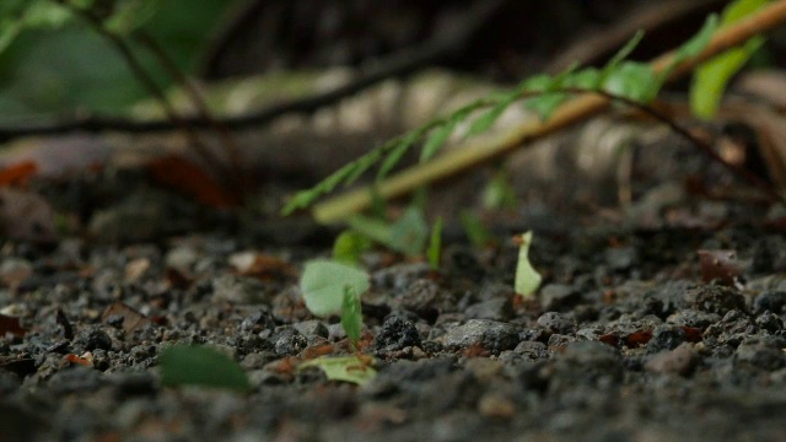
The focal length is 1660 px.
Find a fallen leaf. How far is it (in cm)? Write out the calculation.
Location: (190, 181)
Opposite edges: (151, 161), (236, 205)
Span in pixels = √((236 − 151)² + (205 − 161)²) = 96 px
True span ≈ 3.3 cm
Distance = focal length × true span / span in pixels = 1660 × 3.3 / 96 = 57.1 cm
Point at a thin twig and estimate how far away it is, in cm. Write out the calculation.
Location: (197, 104)
Opposite edges: (143, 31), (247, 183)
Span in pixels = √((247 − 143)² + (183 − 31)²) = 184 px
True span ≈ 6.3 cm
Distance = focal length × true span / span in pixels = 1660 × 6.3 / 184 = 56.8 cm
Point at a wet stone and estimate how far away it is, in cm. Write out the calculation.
Location: (483, 335)
Opposite edges: (443, 337), (517, 335)
Span in pixels = √((517 − 443)² + (337 − 335)²) = 74 px
True span ≈ 1.6 cm
Distance = focal length × true span / span in pixels = 1660 × 1.6 / 74 = 35.9 cm
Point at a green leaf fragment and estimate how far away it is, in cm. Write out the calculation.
Location: (200, 368)
Opposite edges: (159, 360), (247, 378)
Span in pixels = √((247 − 159)² + (378 − 360)²) = 90 px
True span ≈ 1.7 cm
Distance = focal length × true span / span in pixels = 1660 × 1.7 / 90 = 31.4 cm
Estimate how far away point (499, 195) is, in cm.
58.6
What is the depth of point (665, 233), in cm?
47.0
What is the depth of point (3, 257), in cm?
48.8
